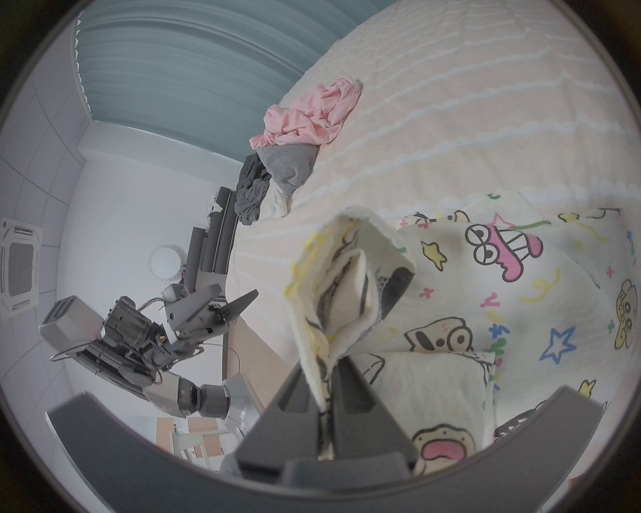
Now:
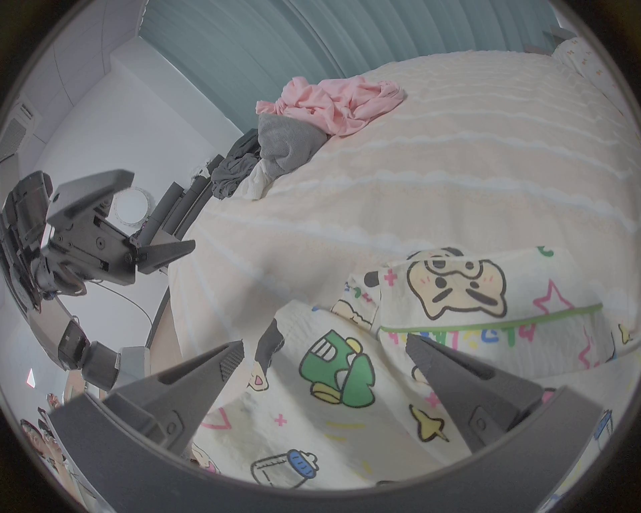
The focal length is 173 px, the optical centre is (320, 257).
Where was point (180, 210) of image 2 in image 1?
[210, 248]
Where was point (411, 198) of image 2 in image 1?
[389, 180]
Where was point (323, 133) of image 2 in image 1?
[312, 146]
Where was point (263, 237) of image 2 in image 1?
[305, 240]
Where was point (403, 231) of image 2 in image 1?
[390, 204]
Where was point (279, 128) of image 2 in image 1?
[279, 157]
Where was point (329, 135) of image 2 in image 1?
[318, 146]
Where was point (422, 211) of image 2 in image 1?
[397, 187]
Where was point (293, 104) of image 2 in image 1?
[280, 132]
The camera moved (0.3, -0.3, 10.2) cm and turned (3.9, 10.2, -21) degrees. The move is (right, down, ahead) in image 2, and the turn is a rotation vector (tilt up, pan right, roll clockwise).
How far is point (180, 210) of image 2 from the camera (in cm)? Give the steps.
Match in image 1: (210, 248)
Lens distortion: too large to triangulate
Depth by eye ≈ 168.2 cm
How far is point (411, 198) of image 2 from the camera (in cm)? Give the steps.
Match in image 1: (389, 180)
Lens distortion: too large to triangulate
Depth by eye ≈ 14.3 cm
